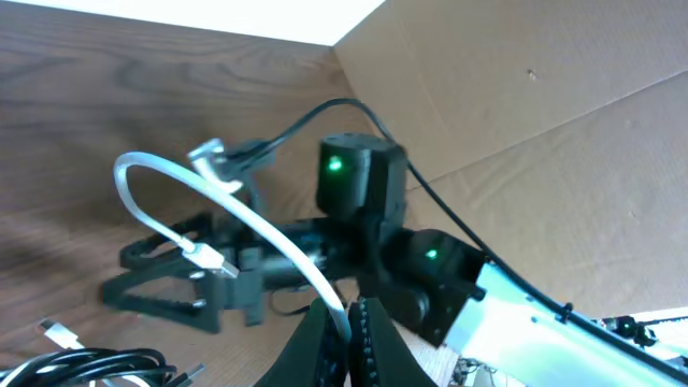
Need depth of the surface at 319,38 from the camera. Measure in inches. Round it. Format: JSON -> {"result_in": 32}
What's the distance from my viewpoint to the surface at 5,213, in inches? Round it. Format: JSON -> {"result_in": 12}
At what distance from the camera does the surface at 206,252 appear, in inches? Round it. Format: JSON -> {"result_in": 9}
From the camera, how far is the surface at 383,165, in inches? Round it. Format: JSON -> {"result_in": 10}
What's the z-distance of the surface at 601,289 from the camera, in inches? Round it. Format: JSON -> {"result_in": 28}
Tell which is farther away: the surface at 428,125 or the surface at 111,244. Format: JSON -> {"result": "surface at 428,125"}
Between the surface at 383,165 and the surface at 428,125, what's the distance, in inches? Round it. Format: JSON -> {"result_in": 23}
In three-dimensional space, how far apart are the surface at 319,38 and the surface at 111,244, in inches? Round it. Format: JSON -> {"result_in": 25}
